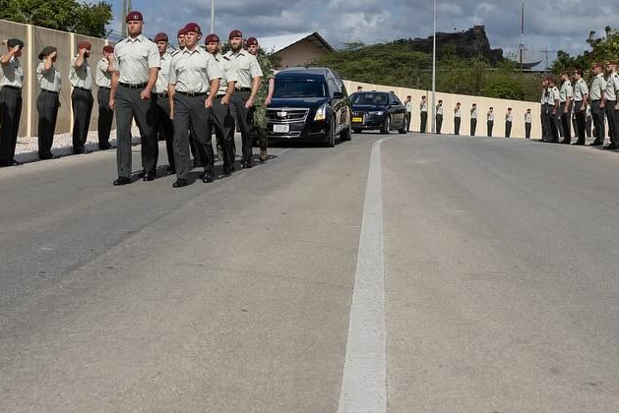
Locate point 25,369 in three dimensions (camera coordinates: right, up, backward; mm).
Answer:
(-1198, -680, -4197)

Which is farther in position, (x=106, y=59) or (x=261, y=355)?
(x=106, y=59)

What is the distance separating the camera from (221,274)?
618 cm

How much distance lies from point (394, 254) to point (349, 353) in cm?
262

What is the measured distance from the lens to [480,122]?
52.2 m

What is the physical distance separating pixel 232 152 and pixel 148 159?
1267 mm

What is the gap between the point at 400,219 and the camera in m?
8.87

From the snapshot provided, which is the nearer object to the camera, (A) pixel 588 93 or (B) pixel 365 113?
(A) pixel 588 93

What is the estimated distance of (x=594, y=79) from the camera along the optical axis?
942 inches

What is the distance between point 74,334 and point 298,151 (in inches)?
571

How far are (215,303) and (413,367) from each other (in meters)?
1.49

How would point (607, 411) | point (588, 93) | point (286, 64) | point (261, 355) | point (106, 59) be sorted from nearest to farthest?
1. point (607, 411)
2. point (261, 355)
3. point (106, 59)
4. point (588, 93)
5. point (286, 64)

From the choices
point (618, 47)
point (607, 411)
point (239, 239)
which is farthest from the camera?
point (618, 47)

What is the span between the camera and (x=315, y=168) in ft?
47.8

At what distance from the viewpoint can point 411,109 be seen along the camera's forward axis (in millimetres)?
49038

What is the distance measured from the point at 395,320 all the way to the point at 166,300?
128cm

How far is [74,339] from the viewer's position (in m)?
4.65

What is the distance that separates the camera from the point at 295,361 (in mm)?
4366

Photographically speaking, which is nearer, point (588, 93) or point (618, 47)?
point (588, 93)

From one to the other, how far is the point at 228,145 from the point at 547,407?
31.2 ft

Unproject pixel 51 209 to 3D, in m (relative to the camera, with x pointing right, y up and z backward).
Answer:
(-2.45, -0.02, -9.33)

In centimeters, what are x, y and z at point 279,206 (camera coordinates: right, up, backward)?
(-29, 0, -962)

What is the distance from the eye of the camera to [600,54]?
60295 mm
